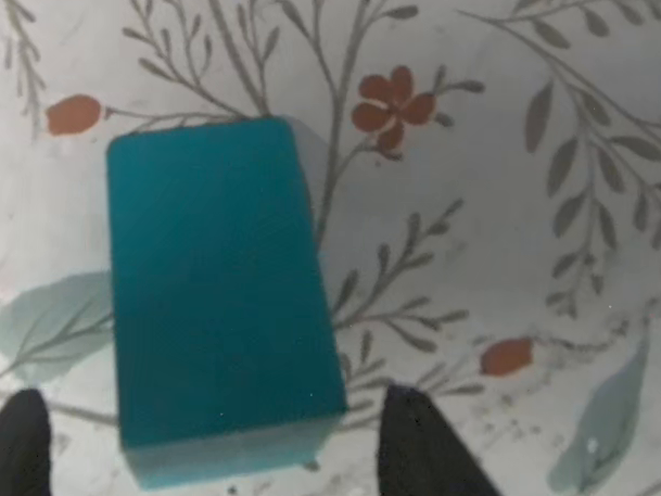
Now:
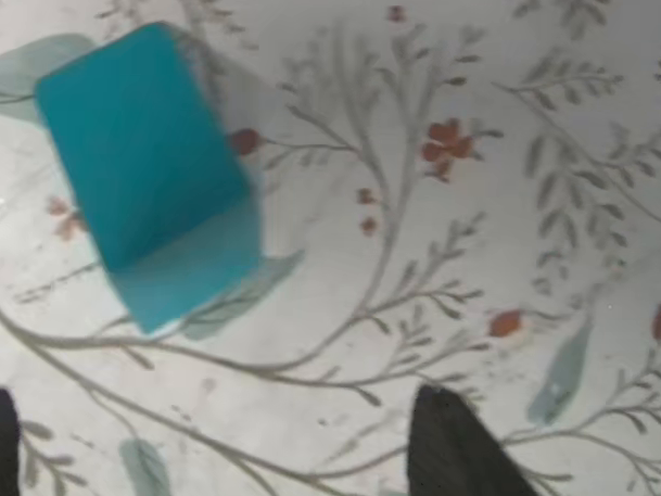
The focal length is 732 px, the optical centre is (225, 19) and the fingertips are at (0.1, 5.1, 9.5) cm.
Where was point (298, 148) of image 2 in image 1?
[159, 120]
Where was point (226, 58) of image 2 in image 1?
out of view
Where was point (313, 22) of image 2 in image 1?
out of view
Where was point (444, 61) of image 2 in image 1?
out of view
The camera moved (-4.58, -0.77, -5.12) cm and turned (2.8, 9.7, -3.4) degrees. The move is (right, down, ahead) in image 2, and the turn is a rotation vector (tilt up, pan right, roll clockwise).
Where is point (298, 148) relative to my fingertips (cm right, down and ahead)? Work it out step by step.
In image 1: (159, 120)
Lens distortion: small
Without the rotation = (159, 120) rotated by (-2.8, -9.7, 3.4) degrees = (23, 152)
Disparity in x = 23 - 298 = -275 px
Pixels from centre = 23 - 225 = -202 px
Depth = (focal length × move right - pixels from centre × move ahead) / disparity = (732 × (-4.58) - (-202) × (-5.12)) / (-275) = (-3352.56 - 1034.24) / (-275) = -4386.8 / (-275) = 16.0 cm
Right of the camera ≈ 1.6 cm
Down from the camera ≈ 2.6 cm
From the fingertips = (right, down, depth) - fingertips = (1.6, 2.6, 16.0) - (0.1, 5.1, 9.5) = (1.5, -2.5, 6.5) cm
Would the fingertips close on that exact spot? no
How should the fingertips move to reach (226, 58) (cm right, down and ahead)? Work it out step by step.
In image 1: out of view, so can't triangulate
Depth by eye ≈ 15.4 cm
Right of the camera = (x - centre x) × depth / focal length = (226 - 225) × 15.4 / 732 = 0.0 cm
Down from the camera = (y - centre y) × depth / focal length = (58 - 19) × 15.4 / 732 = 0.8 cm
From the fingertips = (right, down, depth) - fingertips = (0.0, 0.8, 15.4) - (0.1, 5.1, 9.5) = (-0.1, -4.3, 5.9) cm
Would the fingertips close on that exact spot? no
